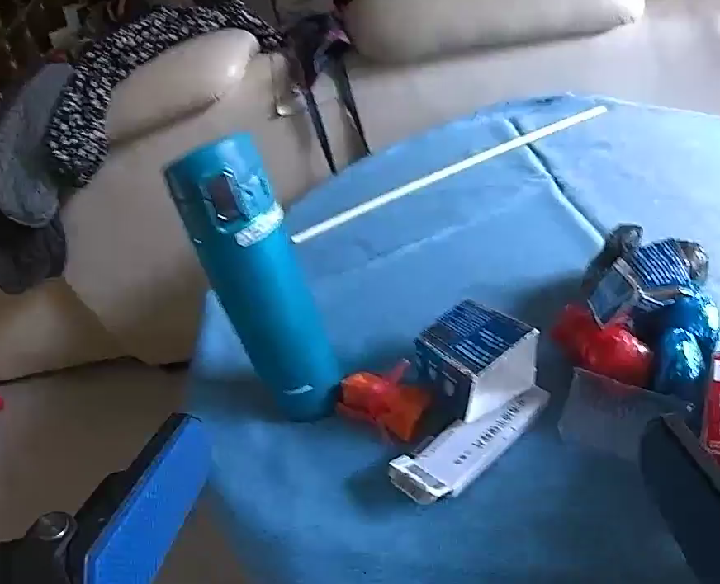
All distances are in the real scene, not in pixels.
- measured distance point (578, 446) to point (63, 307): 1327 mm
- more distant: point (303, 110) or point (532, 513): point (303, 110)
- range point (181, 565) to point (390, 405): 910 mm
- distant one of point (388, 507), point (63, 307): point (63, 307)
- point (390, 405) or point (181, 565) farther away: point (181, 565)
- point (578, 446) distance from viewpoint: 308 mm
